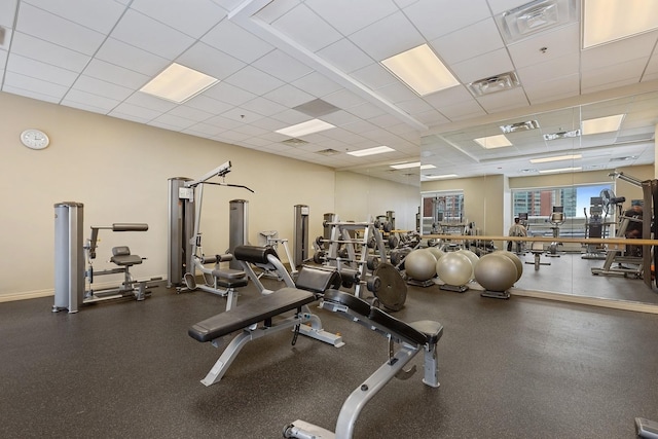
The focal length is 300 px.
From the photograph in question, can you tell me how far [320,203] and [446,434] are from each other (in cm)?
713

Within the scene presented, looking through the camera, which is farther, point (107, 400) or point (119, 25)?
point (119, 25)

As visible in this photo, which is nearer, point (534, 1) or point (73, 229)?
point (534, 1)

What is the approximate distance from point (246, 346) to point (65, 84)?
3.81 m

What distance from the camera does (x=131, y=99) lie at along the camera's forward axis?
403 cm

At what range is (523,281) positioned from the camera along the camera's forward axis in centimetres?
506

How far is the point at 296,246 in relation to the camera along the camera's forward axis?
7.15 meters

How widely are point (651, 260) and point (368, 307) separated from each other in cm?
535

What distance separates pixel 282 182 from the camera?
7.34 metres

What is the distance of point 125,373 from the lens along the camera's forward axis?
6.84 ft

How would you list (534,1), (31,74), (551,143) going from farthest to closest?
(551,143) > (31,74) > (534,1)

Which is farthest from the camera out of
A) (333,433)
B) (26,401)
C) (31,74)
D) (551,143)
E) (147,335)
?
(551,143)

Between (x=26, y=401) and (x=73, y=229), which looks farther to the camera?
(x=73, y=229)

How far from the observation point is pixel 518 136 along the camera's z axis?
4977 millimetres

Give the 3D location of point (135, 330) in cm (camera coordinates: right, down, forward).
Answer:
(-187, 107, 292)

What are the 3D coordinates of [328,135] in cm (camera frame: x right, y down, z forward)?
(-1, -157, 564)

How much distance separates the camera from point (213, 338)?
1.71 m

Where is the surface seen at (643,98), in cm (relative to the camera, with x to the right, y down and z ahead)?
(377, -146, 363)

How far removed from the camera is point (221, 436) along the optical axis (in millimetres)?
1477

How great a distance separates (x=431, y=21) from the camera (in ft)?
8.16

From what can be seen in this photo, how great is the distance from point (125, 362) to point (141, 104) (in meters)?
3.46

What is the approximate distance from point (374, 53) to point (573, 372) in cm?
311

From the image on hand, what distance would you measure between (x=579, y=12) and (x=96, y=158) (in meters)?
5.95
